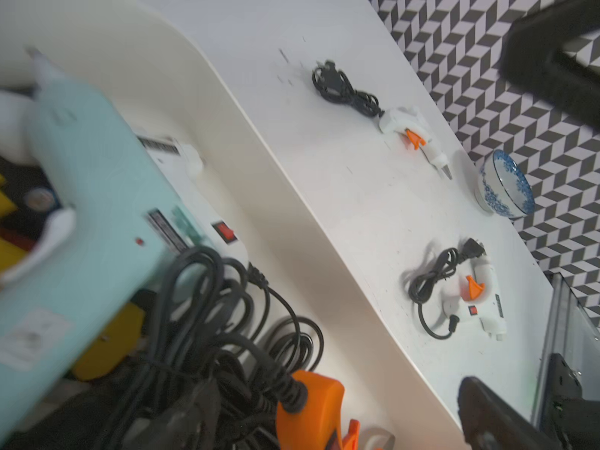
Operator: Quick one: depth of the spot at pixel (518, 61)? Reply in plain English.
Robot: In camera coordinates, the spot at pixel (518, 61) has a depth of 9.0 centimeters.
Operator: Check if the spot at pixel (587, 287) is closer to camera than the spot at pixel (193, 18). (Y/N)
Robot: N.
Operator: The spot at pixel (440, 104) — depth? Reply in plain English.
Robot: The camera's distance to the spot at pixel (440, 104) comes out to 53.6 centimeters.
